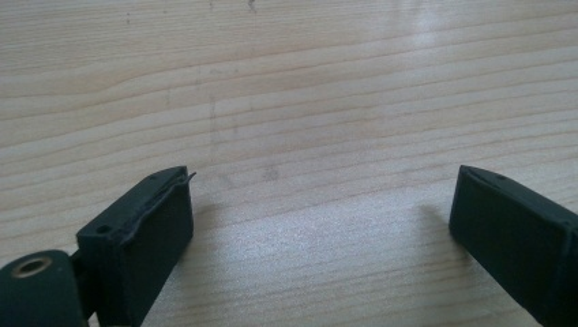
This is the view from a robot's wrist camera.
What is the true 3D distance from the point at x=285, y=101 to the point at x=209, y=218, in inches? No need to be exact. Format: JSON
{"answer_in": 2}
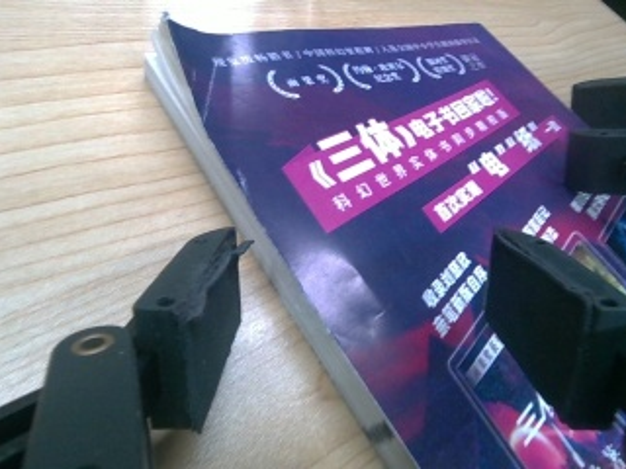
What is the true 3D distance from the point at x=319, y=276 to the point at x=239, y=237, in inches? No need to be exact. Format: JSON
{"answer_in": 1}
